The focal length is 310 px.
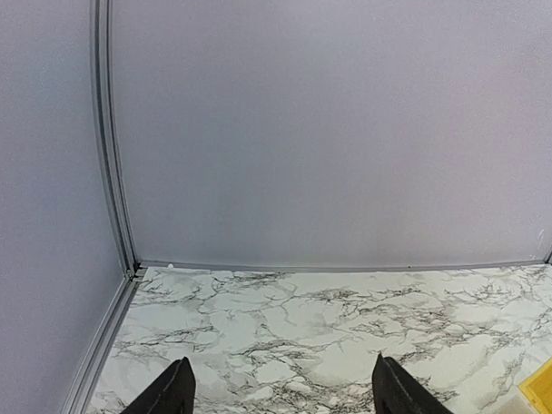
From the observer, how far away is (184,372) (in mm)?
85

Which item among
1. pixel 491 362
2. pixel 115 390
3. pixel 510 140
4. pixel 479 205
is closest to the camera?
pixel 115 390

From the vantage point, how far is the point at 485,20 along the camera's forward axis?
0.424 metres

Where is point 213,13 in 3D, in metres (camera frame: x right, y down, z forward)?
(-0.104, -0.322, 0.434)

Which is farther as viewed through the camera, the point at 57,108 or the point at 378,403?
the point at 57,108

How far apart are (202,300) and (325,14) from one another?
0.549 metres

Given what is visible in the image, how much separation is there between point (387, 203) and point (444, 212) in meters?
0.148

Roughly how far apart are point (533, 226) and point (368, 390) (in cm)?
67.0

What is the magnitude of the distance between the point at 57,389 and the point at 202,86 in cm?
54.7

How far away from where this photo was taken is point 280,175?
0.566 meters

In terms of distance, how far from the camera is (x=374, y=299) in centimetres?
55.9

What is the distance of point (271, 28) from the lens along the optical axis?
1.476 ft

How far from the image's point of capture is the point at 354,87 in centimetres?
49.6

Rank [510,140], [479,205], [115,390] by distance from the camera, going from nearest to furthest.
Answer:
1. [115,390]
2. [510,140]
3. [479,205]

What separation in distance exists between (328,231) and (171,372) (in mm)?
558

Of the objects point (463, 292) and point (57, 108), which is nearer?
point (57, 108)

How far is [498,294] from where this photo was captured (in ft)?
1.826

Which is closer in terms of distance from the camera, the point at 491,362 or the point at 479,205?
the point at 491,362

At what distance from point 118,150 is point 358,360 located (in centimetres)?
56.7

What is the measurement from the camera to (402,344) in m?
0.452

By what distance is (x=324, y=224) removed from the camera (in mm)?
614

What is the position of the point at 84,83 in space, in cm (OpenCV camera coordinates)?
(-32.9, -21.5, 42.9)

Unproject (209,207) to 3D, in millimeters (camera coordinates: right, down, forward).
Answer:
(-131, 1, 591)
